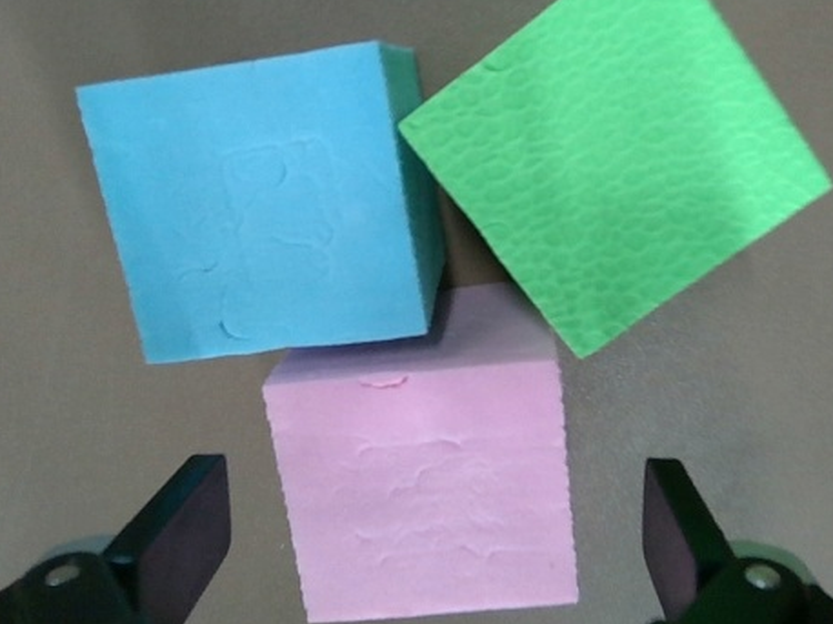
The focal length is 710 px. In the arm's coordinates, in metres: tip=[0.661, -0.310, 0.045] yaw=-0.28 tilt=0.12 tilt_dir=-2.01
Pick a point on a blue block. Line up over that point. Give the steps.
Blue block: pixel (270, 201)
Spot straight below the gripper: (436, 497)
Error right in the picture ≈ -0.030 m
Error up in the picture ≈ 0.072 m
Picture right, in the arm's axes = (cos(yaw), sin(yaw)) = (cos(-0.28), sin(-0.28)) = (0.961, -0.276)
Picture up, in the arm's axes = (-sin(yaw), cos(yaw)) = (0.276, 0.961)
Move = error right × picture right + error up × picture up = -0.030 × (0.961, -0.276) + 0.072 × (0.276, 0.961) = (-0.009, 0.077) m
New position = tip + move = (0.661, -0.310) + (-0.009, 0.077) = (0.652, -0.233) m
Length of the move = √((-0.009)² + 0.077²) = 0.078 m
Lined up already (within 0.02 m)? 0.078 ≥ 0.02, so no
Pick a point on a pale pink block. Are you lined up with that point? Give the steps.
Pale pink block: pixel (424, 455)
Spot straight below the gripper: (436, 497)
Error right in the picture ≈ -0.002 m
Error up in the picture ≈ 0.016 m
Picture right, in the arm's axes = (cos(yaw), sin(yaw)) = (cos(-0.28), sin(-0.28)) = (0.961, -0.276)
Picture up, in the arm's axes = (-sin(yaw), cos(yaw)) = (0.276, 0.961)
Move = error right × picture right + error up × picture up = -0.002 × (0.961, -0.276) + 0.016 × (0.276, 0.961) = (0.002, 0.016) m
New position = tip + move = (0.661, -0.310) + (0.002, 0.016) = (0.663, -0.294) m
Length of the move = √(0.002² + 0.016²) = 0.016 m
Lined up (within 0.02 m)? 0.016 < 0.02, so yes
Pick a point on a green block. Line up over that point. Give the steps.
Green block: pixel (617, 150)
Spot straight below the gripper: (436, 497)
Error right in the picture ≈ 0.038 m
Error up in the picture ≈ 0.082 m
Picture right, in the arm's axes = (cos(yaw), sin(yaw)) = (cos(-0.28), sin(-0.28)) = (0.961, -0.276)
Picture up, in the arm's axes = (-sin(yaw), cos(yaw)) = (0.276, 0.961)
Move = error right × picture right + error up × picture up = 0.038 × (0.961, -0.276) + 0.082 × (0.276, 0.961) = (0.059, 0.068) m
New position = tip + move = (0.661, -0.310) + (0.059, 0.068) = (0.720, -0.242) m
Length of the move = √(0.059² + 0.068²) = 0.090 m
Lined up already (within 0.02 m)? 0.090 ≥ 0.02, so no
